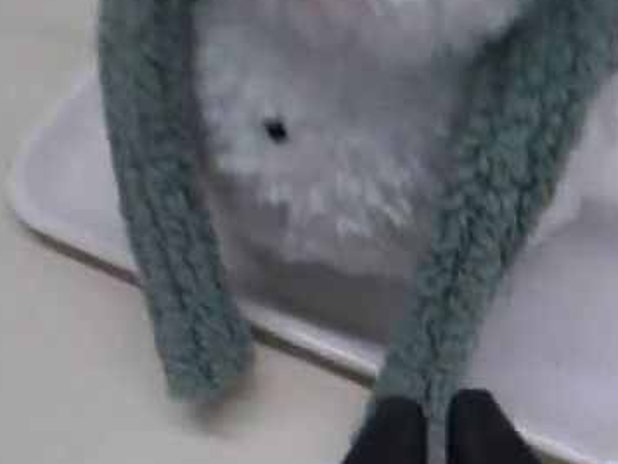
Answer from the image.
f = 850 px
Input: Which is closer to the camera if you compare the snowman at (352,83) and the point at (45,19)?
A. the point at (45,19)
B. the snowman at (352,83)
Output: B.
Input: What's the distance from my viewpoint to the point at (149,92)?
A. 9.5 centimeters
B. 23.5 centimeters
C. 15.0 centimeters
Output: B.
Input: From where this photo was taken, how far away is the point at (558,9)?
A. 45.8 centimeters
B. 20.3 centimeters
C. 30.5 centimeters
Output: B.
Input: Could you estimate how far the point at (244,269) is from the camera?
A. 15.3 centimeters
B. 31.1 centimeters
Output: B.
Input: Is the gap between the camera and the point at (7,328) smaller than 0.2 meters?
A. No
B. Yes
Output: A.
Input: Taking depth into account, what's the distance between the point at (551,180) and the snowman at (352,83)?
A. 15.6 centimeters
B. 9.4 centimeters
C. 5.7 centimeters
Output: C.
